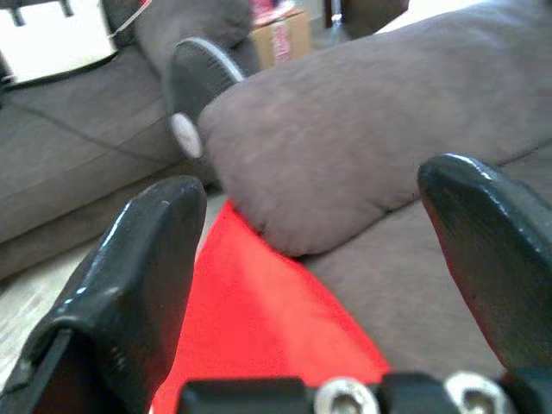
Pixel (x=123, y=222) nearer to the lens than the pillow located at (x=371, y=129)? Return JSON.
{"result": true}
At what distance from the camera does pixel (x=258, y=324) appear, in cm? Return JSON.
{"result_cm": 38.0}
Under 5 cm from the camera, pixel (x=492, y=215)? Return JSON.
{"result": false}
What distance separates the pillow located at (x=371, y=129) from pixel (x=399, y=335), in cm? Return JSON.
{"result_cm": 24.0}
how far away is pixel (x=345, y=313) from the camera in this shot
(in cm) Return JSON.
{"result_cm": 38.4}
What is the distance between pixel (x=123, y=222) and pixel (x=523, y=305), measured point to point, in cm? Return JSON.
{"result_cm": 7.8}
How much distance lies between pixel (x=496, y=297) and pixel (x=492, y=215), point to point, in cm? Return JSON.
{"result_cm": 1.7}
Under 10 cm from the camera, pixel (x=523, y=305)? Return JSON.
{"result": true}
